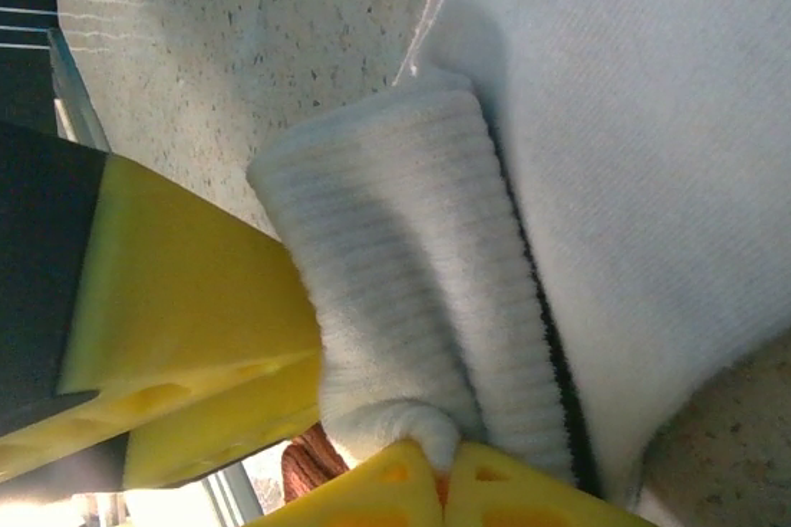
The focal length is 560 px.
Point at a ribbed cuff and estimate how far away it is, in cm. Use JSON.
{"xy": [406, 303], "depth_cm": 9.0}
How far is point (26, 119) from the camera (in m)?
0.629
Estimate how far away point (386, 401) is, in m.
0.092
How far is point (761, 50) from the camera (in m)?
0.064
